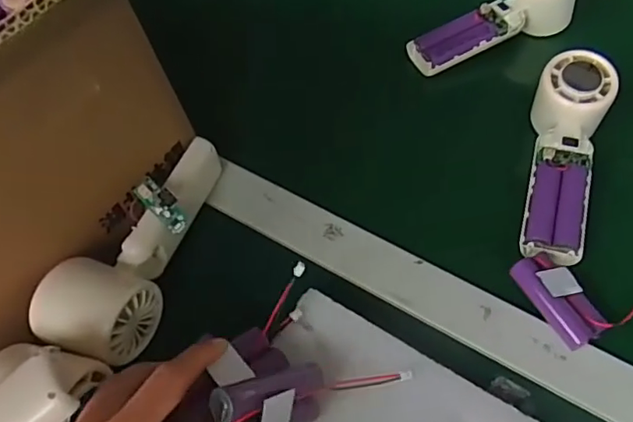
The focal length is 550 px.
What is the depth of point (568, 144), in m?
0.379
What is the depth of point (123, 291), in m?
0.344
